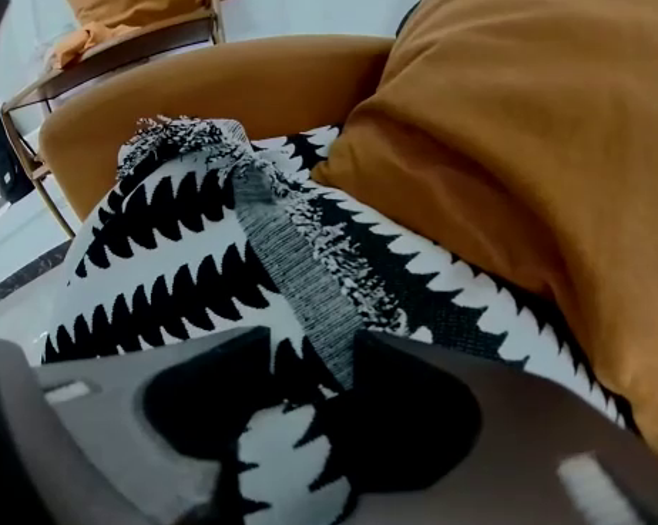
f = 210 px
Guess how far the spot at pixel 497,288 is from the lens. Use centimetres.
approx. 11.1 centimetres
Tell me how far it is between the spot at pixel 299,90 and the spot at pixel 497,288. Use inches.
approx. 11.5 inches
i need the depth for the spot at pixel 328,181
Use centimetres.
approx. 18.7 centimetres
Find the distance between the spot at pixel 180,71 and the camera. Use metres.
approx. 0.142 metres
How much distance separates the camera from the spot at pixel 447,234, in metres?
approx. 0.125 metres
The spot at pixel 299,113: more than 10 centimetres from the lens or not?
yes
